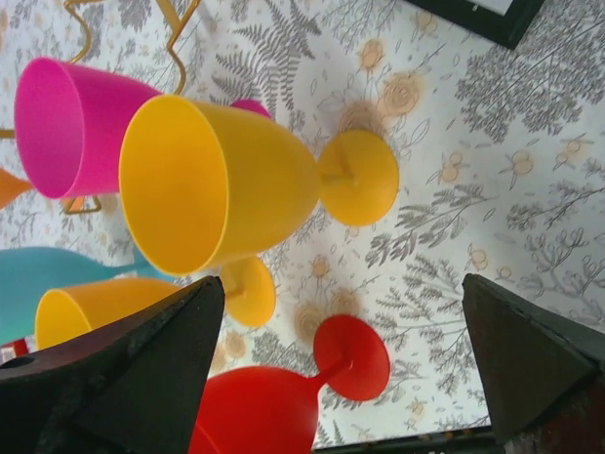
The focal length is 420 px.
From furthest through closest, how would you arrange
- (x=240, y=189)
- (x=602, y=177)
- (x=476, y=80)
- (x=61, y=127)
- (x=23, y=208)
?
1. (x=23, y=208)
2. (x=61, y=127)
3. (x=476, y=80)
4. (x=602, y=177)
5. (x=240, y=189)

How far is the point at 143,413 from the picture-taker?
3.73 inches

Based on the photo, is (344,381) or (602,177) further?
(344,381)

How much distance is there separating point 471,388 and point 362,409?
10.1 centimetres

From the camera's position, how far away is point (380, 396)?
0.340m

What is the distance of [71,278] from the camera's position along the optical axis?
15.94 inches

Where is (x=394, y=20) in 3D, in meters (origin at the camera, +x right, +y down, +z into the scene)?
(0.066, -0.147, 0.294)

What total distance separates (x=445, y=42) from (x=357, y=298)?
200 millimetres

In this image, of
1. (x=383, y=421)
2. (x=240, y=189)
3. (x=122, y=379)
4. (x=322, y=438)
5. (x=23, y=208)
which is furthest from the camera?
(x=23, y=208)

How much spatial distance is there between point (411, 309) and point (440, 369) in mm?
49

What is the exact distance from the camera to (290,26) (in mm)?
350

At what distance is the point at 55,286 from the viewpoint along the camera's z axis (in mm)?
390

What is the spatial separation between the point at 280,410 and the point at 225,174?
0.140m

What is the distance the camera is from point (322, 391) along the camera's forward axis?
1.237 feet

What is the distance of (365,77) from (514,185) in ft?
0.443

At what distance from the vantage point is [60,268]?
0.399 m

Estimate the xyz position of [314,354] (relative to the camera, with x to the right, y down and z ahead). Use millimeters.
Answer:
(12, 113, 374)

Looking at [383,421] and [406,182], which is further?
[383,421]

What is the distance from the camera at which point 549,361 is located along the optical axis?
8.1 cm

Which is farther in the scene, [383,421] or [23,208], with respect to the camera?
[23,208]

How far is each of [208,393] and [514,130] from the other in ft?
0.784

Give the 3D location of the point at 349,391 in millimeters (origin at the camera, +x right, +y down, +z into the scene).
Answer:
(41, 140, 355)

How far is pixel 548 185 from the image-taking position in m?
0.246
